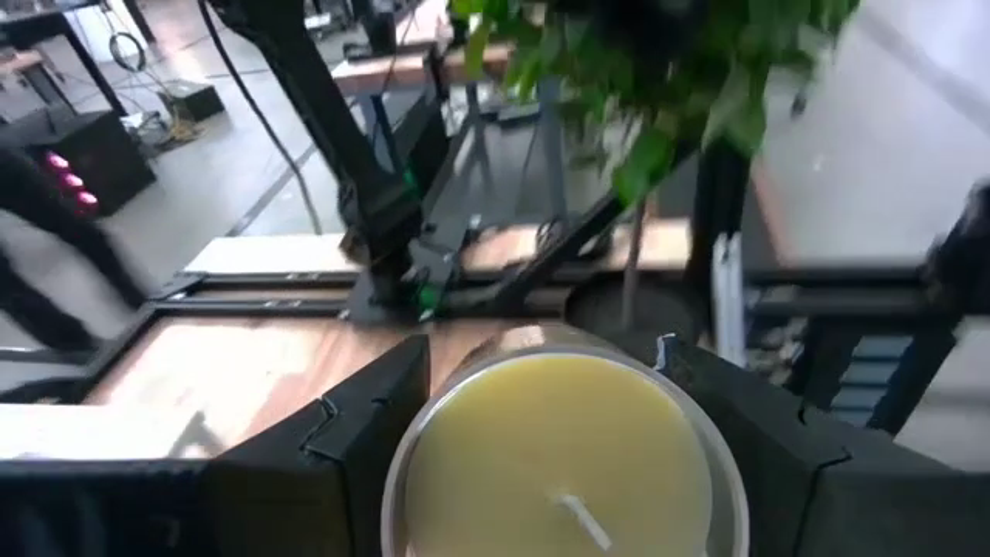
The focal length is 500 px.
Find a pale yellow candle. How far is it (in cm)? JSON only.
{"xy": [565, 463], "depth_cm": 7.0}
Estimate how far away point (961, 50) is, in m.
2.896
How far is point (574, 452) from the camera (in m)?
0.070
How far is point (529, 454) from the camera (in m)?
0.070
